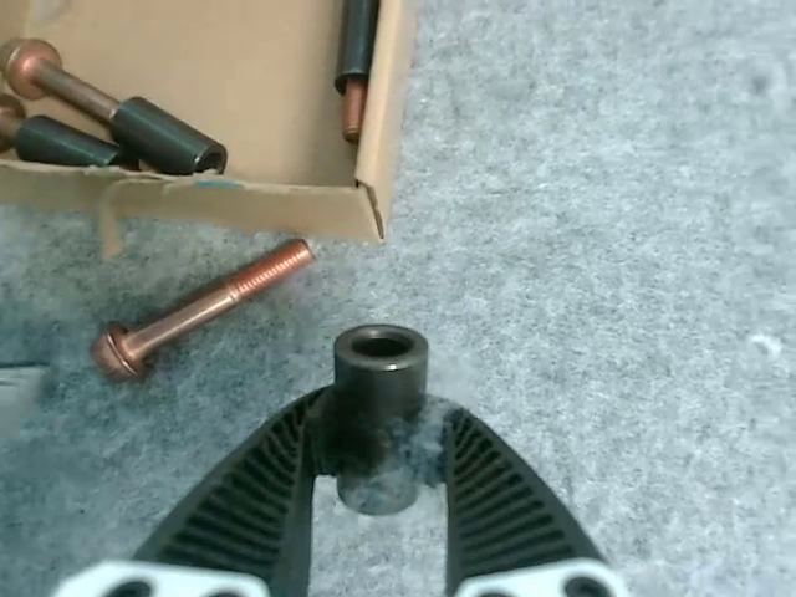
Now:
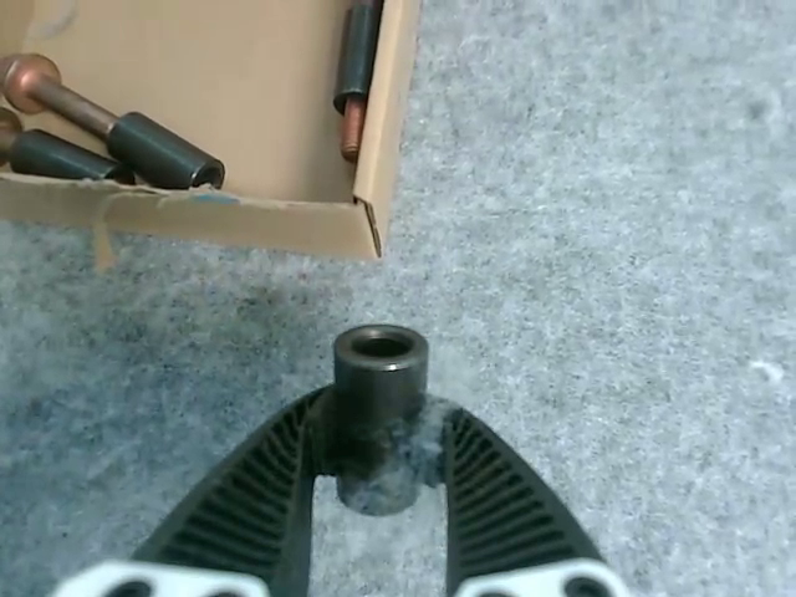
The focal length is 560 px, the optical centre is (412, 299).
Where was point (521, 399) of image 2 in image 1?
[523, 376]
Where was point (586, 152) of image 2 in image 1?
[587, 129]
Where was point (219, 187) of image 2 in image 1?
[222, 171]
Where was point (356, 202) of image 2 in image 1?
[358, 185]
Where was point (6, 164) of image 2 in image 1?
[11, 151]
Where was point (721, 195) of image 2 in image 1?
[724, 170]
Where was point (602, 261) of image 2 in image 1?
[603, 239]
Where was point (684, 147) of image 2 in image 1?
[686, 122]
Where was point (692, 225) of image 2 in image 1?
[693, 201]
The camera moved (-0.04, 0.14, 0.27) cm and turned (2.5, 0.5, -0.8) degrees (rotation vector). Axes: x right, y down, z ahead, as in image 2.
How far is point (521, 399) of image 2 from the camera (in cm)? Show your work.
Match in image 1: (523, 376)
Lens distortion: small
Without the rotation = (523, 376) rotated by (-2.5, -0.5, 0.8) degrees = (517, 402)
Shift in x = 517 - 521 = -4 px, too small to triangulate
Depth ~ 18.0 cm
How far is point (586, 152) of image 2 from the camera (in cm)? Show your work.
Match in image 1: (587, 129)
Lens distortion: small
Without the rotation = (587, 129) rotated by (-2.5, -0.5, 0.8) degrees = (582, 158)
Shift in y = 158 - 152 = 6 px, too small to triangulate
Depth ~ 19.8 cm
